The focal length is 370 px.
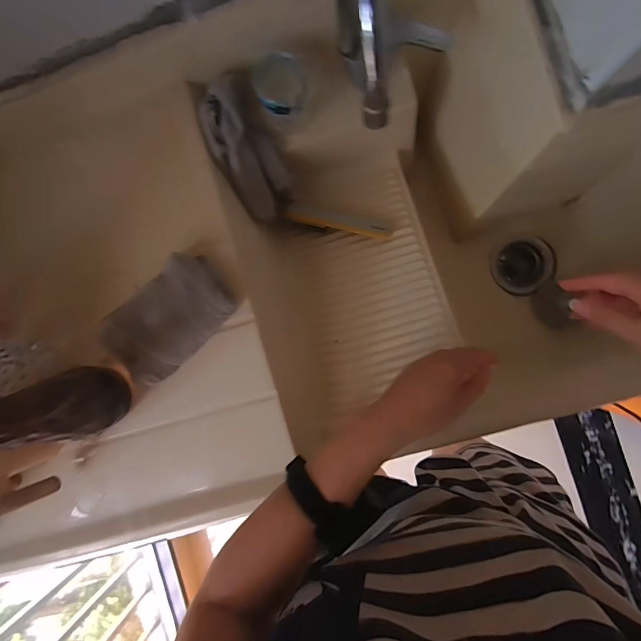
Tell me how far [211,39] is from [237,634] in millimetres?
603

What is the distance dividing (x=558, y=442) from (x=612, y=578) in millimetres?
997

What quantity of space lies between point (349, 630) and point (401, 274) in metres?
0.420

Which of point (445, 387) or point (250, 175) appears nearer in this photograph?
point (445, 387)

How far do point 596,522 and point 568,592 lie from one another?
1.324 m

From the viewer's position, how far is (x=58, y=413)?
42.0cm

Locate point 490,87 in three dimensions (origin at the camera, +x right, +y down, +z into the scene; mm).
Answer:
(221, -304, 484)

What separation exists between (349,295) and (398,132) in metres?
0.254

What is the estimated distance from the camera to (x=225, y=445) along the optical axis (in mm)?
469

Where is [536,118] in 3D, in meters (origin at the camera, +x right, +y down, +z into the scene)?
(0.244, -0.228, 0.420)

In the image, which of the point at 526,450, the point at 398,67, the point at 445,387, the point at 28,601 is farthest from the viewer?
the point at 526,450

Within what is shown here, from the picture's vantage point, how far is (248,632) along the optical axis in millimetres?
294

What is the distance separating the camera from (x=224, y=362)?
46.4 cm

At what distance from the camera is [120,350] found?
459 millimetres

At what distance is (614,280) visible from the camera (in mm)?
297

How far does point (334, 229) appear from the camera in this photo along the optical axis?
567mm

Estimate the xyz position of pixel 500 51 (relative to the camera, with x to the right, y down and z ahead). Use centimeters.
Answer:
(21.6, -32.3, 44.5)

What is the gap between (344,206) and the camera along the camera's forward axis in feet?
1.844

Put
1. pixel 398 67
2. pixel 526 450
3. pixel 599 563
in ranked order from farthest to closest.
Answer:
pixel 526 450, pixel 398 67, pixel 599 563

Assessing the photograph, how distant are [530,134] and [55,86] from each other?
23.60 inches

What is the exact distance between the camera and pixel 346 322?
1.782ft

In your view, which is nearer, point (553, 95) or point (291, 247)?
point (553, 95)

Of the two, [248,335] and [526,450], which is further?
[526,450]
